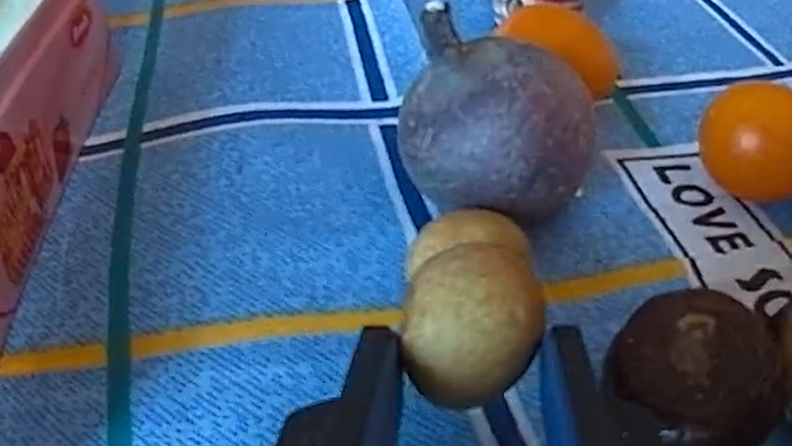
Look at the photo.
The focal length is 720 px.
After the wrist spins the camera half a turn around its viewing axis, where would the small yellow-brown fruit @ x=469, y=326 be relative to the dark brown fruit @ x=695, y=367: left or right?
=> Right
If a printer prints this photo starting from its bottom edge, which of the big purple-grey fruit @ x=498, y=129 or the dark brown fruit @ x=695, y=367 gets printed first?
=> The dark brown fruit
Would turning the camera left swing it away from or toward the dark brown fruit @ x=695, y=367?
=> Away from
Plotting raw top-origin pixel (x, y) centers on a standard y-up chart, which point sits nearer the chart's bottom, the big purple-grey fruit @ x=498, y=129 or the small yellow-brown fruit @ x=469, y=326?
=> The big purple-grey fruit
